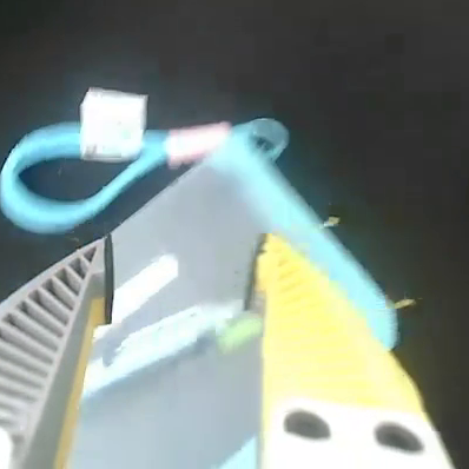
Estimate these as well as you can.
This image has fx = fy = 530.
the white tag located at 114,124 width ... 4 cm.
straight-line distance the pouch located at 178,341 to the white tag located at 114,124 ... 12 cm.
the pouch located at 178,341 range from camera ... 26 cm.
